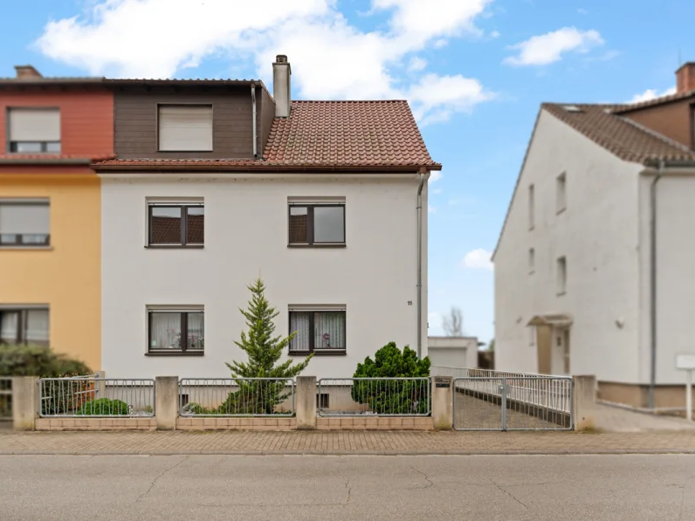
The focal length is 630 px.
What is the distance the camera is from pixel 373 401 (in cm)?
1252

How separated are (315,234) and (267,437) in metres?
6.09

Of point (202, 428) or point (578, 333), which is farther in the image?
point (578, 333)

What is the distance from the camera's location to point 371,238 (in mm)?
15928

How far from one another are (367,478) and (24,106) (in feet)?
45.7

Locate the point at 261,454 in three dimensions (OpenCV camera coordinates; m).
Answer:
(-1.40, 3.16, 10.22)

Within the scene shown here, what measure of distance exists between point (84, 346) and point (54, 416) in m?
3.82

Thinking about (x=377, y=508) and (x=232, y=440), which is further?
(x=232, y=440)

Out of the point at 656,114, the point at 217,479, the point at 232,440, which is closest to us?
the point at 217,479

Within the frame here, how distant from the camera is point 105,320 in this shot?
15.7m

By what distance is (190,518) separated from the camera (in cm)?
646

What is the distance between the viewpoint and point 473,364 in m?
32.8

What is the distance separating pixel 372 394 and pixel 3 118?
12212 mm

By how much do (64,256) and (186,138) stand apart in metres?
4.38

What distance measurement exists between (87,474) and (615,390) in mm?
14363

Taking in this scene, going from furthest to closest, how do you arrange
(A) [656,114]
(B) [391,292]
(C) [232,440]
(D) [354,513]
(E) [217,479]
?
(A) [656,114] > (B) [391,292] > (C) [232,440] > (E) [217,479] > (D) [354,513]

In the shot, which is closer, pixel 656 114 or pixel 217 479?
pixel 217 479

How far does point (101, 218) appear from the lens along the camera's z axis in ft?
52.0

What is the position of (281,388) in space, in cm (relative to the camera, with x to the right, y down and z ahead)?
(-132, 257, 1256)

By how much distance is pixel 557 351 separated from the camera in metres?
23.3

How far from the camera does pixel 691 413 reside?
15.9 m

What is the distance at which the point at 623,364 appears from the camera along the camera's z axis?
17.4 m

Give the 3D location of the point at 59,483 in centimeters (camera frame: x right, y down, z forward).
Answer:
(-378, 292, 814)
